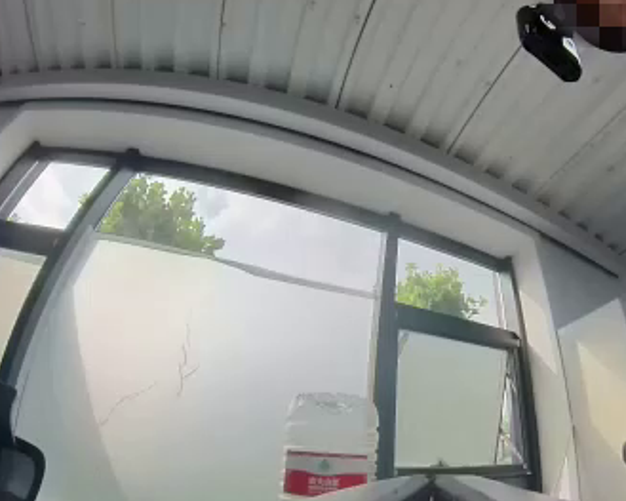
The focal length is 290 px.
**Question:** Would you say the spot at pixel (282,315) lies more than 300 cm from where the camera is? Write 1 for yes and 0 for no.
**Answer:** 0

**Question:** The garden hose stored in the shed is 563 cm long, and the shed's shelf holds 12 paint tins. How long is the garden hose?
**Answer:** The garden hose is 563 cm long.

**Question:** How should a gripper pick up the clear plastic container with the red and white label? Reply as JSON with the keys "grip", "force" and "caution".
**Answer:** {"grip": "close around the sides of the body", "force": "gentle but firm", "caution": "avoid squeezing hard, as thin plastic can buckle"}

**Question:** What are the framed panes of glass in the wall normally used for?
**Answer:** They let daylight into the room.

**Question:** Quick one: depth of the bottle at (328,446)?
**Answer:** approx. 55 cm

**Question:** Does the spot at pixel (463,397) appear closer to the camera than the spot at pixel (480,126) in this picture? Write 1 for yes and 0 for no.
**Answer:** 1

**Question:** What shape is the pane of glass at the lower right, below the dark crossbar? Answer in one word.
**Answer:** Rectangular

